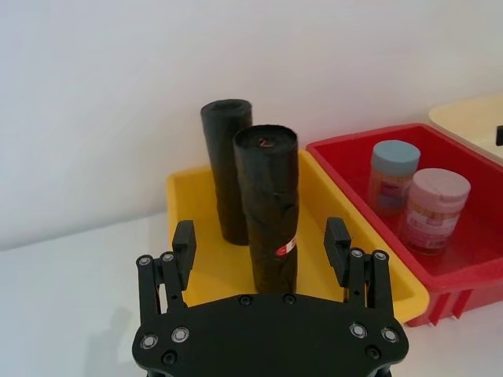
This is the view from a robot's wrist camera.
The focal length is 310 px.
Could you tell me how long the pink-lidded jar located at (438,192) is in the real world? [mm] Answer in JSON.
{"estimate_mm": 88}
